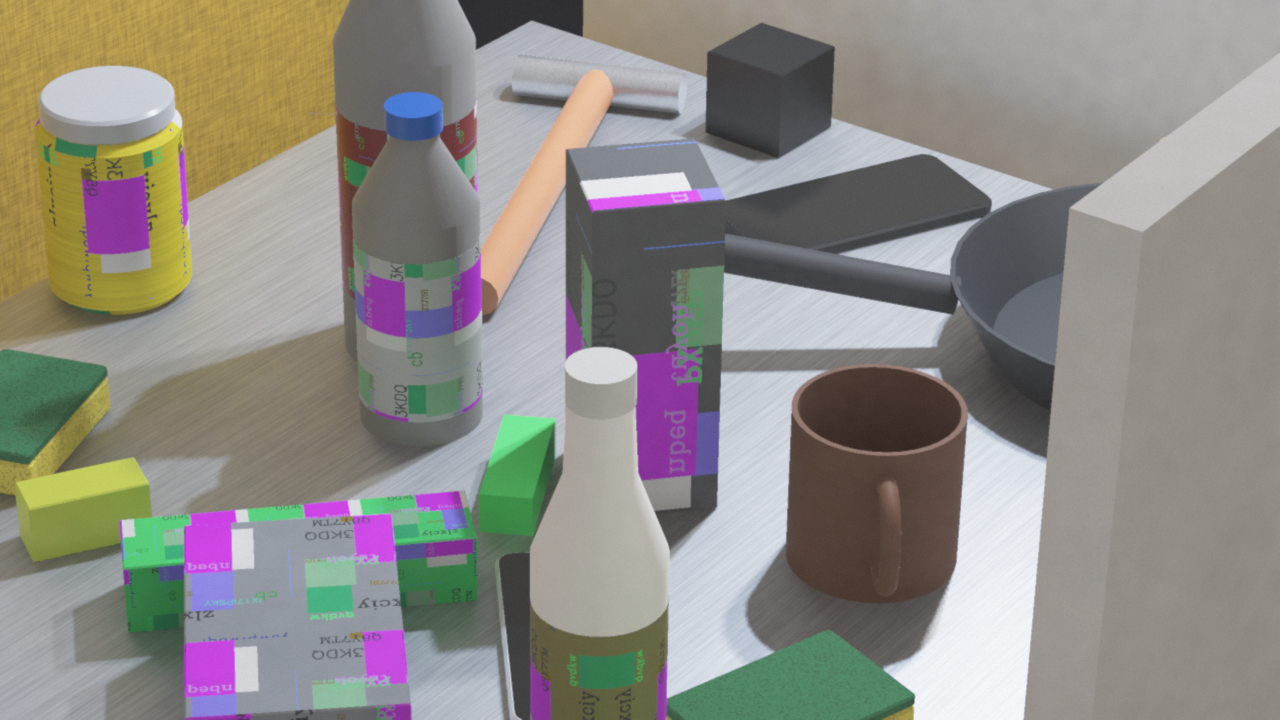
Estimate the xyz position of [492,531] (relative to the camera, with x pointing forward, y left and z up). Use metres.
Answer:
(1.625, 0.075, -0.088)

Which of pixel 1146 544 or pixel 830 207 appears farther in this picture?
pixel 830 207

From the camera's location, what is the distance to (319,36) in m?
2.21

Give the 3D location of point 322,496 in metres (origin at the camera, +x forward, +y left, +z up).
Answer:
(1.653, 0.165, -0.071)

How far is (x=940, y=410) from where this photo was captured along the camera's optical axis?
159.7 centimetres

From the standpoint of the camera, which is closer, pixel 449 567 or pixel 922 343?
pixel 449 567

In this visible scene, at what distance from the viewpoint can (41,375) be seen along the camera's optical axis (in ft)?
5.58

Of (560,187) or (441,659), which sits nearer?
(441,659)

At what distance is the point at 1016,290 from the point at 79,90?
21.52 inches

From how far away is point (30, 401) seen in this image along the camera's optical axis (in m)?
1.68

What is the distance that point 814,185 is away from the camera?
194.5cm

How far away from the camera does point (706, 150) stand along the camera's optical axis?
200.3 cm

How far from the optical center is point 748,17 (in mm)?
2150

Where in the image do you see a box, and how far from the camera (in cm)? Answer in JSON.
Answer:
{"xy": [653, 300], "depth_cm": 157.6}

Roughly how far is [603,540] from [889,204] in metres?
0.64

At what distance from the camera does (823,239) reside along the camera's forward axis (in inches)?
74.22

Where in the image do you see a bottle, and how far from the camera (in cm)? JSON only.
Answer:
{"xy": [418, 284], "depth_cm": 164.6}

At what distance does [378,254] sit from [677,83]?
1.434ft

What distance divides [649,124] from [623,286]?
479 millimetres
